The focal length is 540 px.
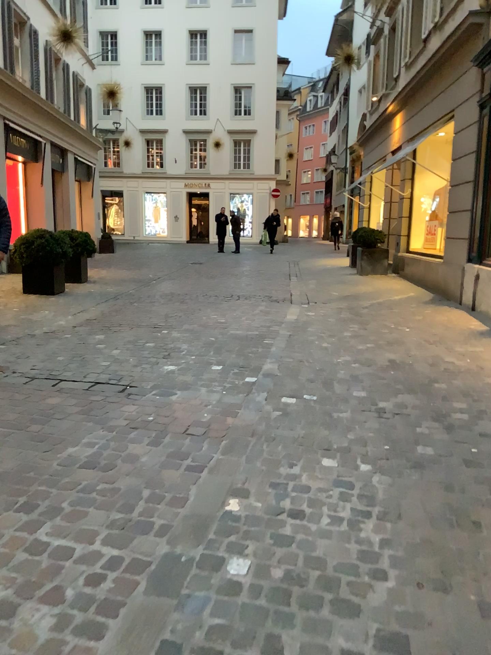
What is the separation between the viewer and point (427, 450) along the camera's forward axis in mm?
2938

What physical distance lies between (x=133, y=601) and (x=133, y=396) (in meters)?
1.94

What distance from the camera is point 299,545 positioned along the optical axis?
208cm

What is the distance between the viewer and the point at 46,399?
3.53 m

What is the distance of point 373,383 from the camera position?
411 cm

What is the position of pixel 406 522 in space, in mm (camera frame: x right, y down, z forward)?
(678, 843, 2264)

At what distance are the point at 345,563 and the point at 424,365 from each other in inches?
115

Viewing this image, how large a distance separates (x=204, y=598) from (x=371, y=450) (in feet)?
4.70

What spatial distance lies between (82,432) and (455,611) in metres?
2.06

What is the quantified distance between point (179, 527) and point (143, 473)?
0.48 meters

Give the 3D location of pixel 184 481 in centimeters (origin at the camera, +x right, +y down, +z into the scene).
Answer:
(-28, 75, 254)

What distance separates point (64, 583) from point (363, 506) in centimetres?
125

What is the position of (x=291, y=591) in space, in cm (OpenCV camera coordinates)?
(16, 91, 183)

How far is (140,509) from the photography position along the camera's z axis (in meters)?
2.29

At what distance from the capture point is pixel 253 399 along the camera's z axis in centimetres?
368

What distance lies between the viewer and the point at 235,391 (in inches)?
150

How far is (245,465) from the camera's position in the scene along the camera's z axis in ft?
8.93

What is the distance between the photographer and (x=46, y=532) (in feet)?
6.92
